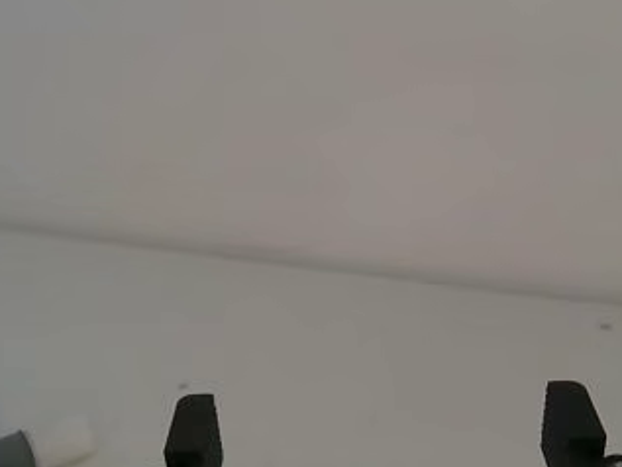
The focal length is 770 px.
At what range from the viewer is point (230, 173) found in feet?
1.874

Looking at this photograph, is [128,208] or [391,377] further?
[128,208]

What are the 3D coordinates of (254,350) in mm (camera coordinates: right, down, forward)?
(-35, 73, 481)

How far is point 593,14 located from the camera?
18.04 inches

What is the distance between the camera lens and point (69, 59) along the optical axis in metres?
0.555

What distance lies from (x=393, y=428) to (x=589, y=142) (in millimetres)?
231

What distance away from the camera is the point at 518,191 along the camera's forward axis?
526mm

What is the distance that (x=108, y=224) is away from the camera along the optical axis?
0.618 m

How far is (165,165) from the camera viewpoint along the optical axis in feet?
1.905

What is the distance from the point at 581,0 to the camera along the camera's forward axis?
456mm

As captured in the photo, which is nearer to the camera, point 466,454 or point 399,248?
point 466,454

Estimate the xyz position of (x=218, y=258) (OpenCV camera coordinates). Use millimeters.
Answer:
(-68, 18, 575)

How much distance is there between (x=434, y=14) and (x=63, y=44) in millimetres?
259

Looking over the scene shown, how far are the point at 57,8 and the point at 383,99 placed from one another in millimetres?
231

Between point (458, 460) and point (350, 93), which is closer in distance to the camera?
point (458, 460)

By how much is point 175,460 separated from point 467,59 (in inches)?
15.40

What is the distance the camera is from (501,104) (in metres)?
0.498

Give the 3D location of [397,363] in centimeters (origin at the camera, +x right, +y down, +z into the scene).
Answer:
(5.3, 8.0, 47.1)

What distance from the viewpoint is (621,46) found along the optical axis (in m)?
0.464

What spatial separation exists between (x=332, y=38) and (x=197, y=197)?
0.165m
